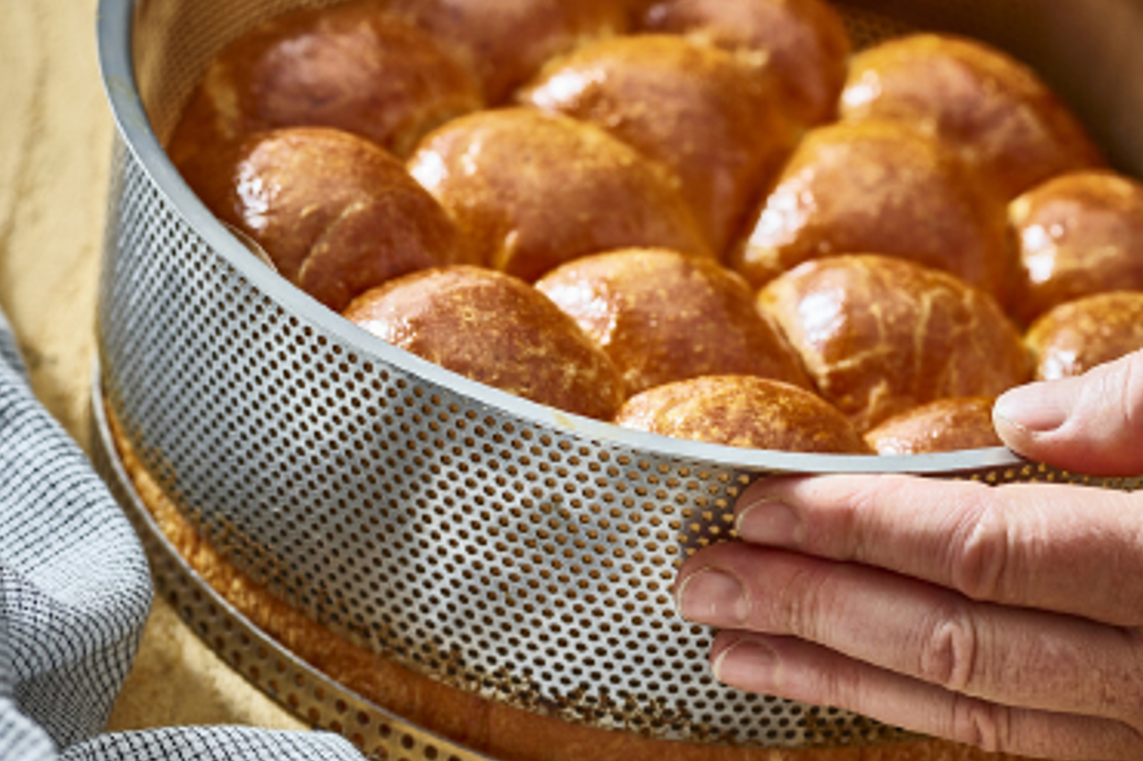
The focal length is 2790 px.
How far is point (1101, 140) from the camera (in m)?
0.610
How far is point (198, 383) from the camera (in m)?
0.471
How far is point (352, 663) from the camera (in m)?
0.476
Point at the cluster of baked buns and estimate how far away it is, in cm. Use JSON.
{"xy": [688, 204], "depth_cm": 53.9}
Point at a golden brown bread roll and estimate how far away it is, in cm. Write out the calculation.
Position in the image: (328, 81)
Opposite edges: (192, 97), (466, 72)
Span in the image = √((466 − 192)² + (97 − 72)²) = 275 px
True span ≈ 5.3 cm
Depth = focal length × true span ÷ span in the image = 2790 × 5.3 ÷ 275 = 53.8 cm
